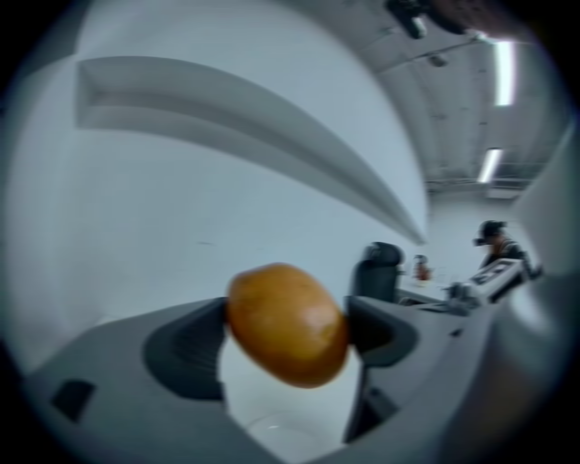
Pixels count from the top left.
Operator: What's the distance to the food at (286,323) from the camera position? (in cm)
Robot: Along the camera's viewing axis, the food at (286,323) is 5.6 cm out.
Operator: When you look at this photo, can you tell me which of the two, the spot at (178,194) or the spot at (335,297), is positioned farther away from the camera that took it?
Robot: Looking at the spot at (178,194) and the spot at (335,297), the one further back is the spot at (335,297).
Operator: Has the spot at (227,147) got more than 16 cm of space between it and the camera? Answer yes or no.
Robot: Yes
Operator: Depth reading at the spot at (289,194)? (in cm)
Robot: The z-distance from the camera to the spot at (289,194) is 51.7 cm.
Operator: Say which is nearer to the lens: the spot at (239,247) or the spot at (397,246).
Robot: Weighing the spot at (239,247) against the spot at (397,246) for camera distance, the nearer is the spot at (239,247).
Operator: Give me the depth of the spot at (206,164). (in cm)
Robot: Along the camera's viewing axis, the spot at (206,164) is 34.7 cm out.
